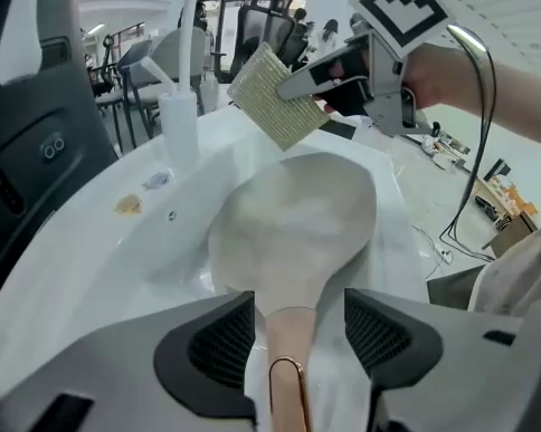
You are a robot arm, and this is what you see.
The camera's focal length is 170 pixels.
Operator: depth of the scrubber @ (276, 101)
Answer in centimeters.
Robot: around 19.7 cm
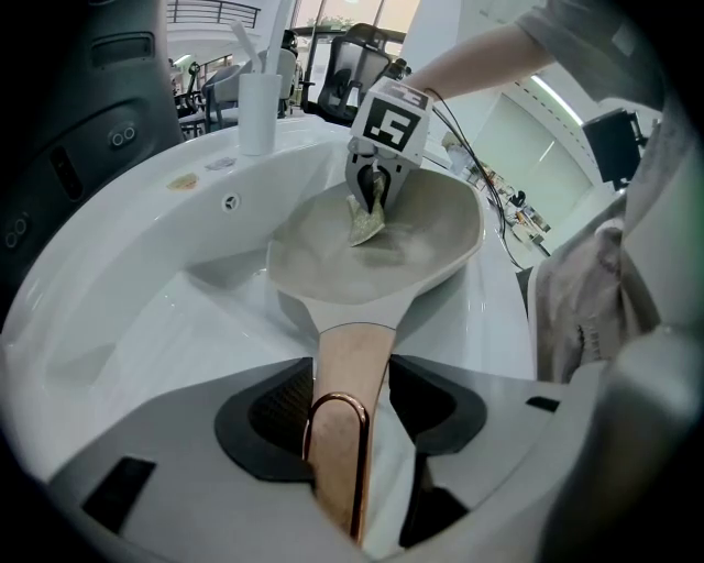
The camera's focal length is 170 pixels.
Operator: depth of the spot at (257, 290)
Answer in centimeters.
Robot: around 22.5 cm
